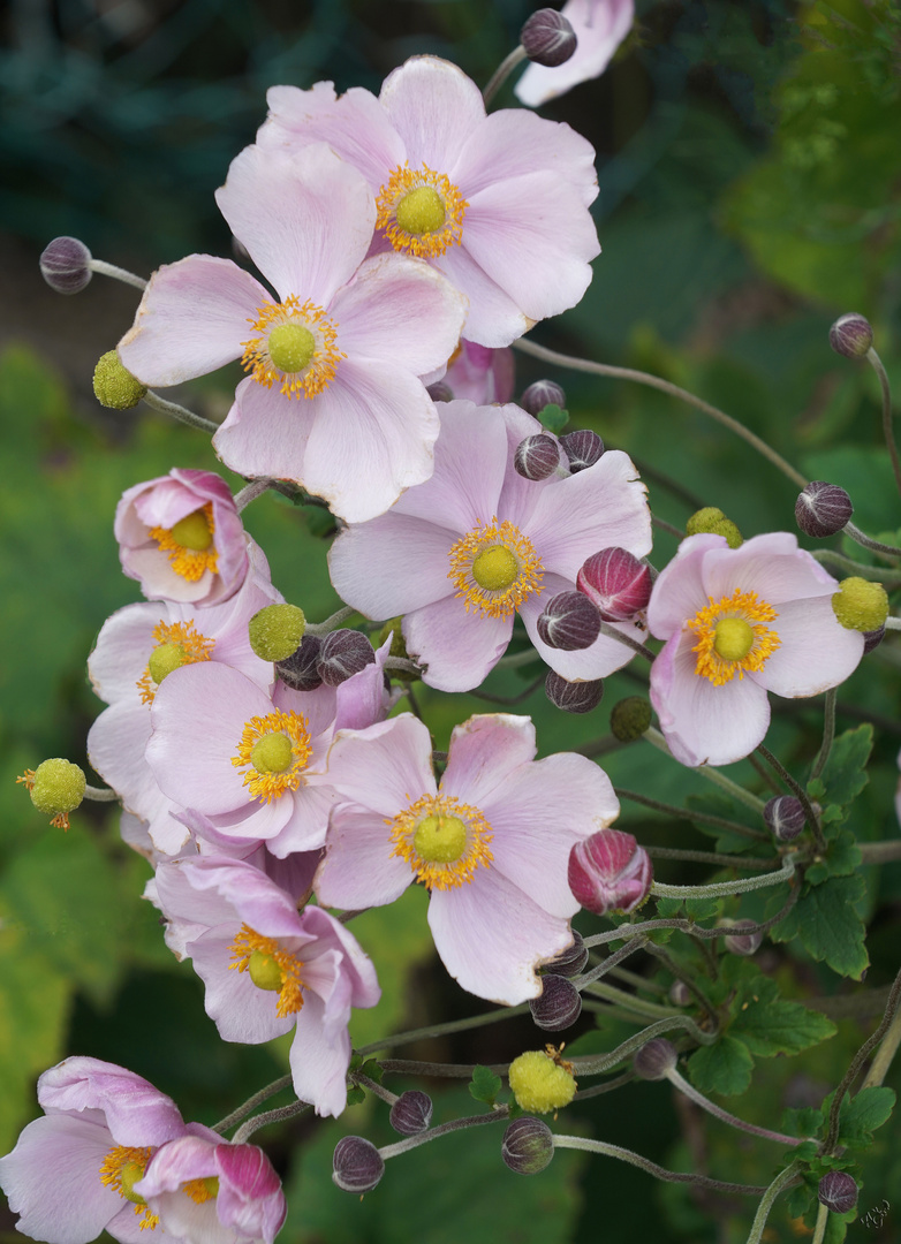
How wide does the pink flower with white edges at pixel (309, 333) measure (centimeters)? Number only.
6.8

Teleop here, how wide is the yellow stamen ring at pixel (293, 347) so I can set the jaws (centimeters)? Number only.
1.8

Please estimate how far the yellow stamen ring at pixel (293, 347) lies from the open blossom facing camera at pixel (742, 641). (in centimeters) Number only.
9.5

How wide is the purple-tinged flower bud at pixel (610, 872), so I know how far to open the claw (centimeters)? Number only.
1.4

